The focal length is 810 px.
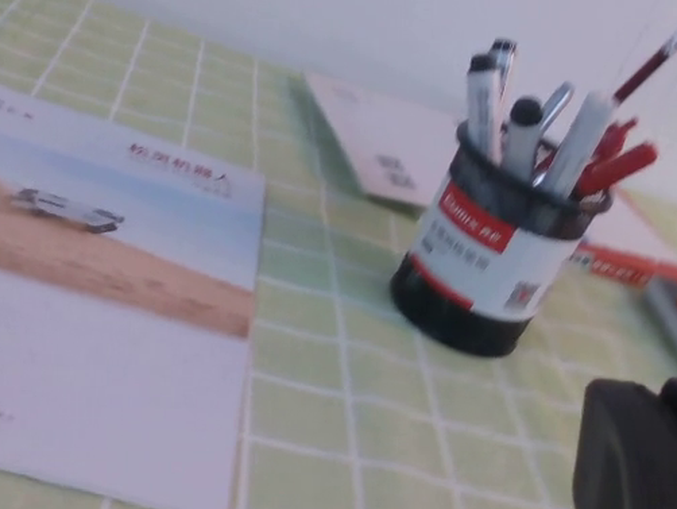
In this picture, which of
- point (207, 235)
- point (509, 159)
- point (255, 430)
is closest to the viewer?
point (255, 430)

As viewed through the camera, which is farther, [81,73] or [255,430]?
[81,73]

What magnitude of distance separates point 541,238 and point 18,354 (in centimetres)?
25.3

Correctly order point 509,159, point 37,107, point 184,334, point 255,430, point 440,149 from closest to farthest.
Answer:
1. point 255,430
2. point 184,334
3. point 509,159
4. point 37,107
5. point 440,149

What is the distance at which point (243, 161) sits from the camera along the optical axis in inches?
21.73

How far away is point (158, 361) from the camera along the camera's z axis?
35.0cm

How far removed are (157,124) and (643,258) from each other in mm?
377

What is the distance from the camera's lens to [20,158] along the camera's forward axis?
17.66 inches

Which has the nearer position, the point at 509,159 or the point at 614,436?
the point at 614,436

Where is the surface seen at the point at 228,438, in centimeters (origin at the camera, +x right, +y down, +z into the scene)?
(-4.4, 7.4, 32.8)

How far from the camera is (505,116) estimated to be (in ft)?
1.47

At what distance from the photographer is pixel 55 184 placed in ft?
1.44

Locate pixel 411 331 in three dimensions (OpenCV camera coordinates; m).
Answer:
(0.040, 0.042, 0.449)

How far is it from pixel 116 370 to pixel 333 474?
99 mm

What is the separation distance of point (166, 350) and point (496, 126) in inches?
7.85

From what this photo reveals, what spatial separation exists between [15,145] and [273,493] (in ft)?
0.86

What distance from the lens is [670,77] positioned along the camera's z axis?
785 mm

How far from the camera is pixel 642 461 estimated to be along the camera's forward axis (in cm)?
8.7

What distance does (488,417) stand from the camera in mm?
409

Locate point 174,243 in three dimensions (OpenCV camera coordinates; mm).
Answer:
(-87, -6, 433)

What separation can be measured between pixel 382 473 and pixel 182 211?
199 mm

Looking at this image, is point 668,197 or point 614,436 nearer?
point 614,436

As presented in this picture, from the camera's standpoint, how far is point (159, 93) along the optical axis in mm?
598
